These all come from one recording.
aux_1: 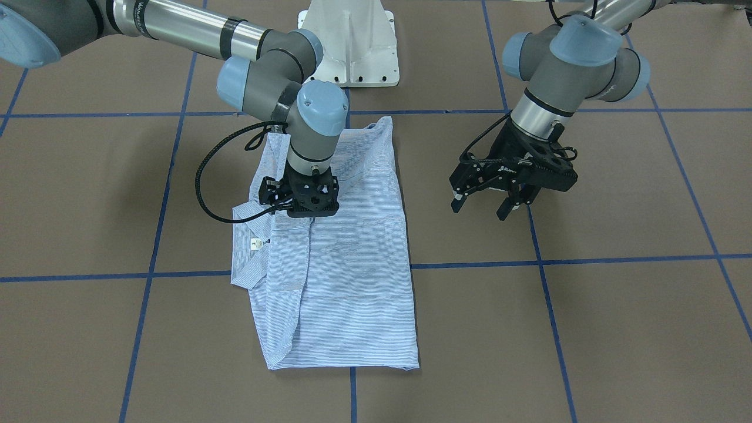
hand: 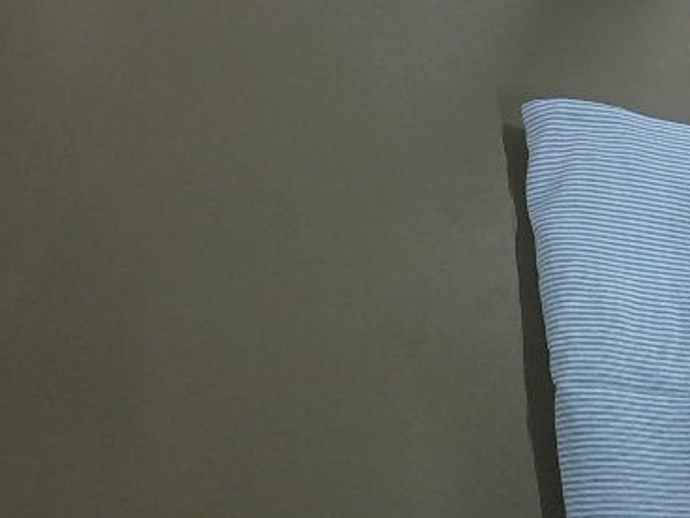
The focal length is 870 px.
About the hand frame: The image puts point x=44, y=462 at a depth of 30.4 centimeters.
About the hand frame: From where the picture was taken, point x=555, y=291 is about 36.8 centimeters away.
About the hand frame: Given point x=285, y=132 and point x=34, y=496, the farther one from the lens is point x=285, y=132.
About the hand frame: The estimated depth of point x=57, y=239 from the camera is 33.2 centimeters.
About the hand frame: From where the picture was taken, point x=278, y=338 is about 33.6 centimeters away.
